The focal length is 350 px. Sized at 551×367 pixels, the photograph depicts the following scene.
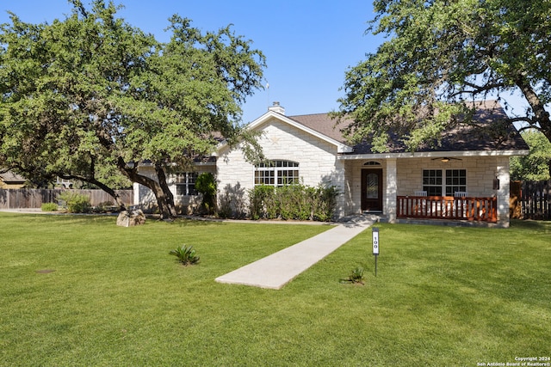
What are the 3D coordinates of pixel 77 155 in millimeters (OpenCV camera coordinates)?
(-6942, -964, 12266)

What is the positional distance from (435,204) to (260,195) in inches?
311

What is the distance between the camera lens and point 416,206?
15609 millimetres

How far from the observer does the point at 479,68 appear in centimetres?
1198

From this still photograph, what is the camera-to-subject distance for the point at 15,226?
49.6ft

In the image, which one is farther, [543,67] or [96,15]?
[96,15]

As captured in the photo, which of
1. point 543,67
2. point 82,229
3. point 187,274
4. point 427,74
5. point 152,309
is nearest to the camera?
point 152,309

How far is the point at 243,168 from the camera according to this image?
1848 centimetres

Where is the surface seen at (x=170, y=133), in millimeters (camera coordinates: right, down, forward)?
(-3605, -1707, 11984)

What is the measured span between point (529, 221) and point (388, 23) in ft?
37.3

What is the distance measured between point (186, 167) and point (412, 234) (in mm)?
10737

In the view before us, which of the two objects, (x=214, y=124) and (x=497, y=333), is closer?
(x=497, y=333)

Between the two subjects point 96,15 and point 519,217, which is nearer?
point 96,15

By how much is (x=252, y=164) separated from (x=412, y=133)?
899cm

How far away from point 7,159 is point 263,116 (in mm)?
10827

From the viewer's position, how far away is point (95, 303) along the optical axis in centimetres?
504

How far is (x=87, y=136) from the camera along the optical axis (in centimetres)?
1187

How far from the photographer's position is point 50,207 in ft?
81.0

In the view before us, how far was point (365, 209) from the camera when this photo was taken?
18.6 meters

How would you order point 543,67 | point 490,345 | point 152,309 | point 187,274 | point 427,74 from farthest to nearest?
point 427,74, point 543,67, point 187,274, point 152,309, point 490,345

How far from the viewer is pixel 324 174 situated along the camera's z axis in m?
16.7

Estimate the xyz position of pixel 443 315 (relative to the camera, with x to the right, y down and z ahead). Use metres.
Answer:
(2.19, 1.72, 4.56)

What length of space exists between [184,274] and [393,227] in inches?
375
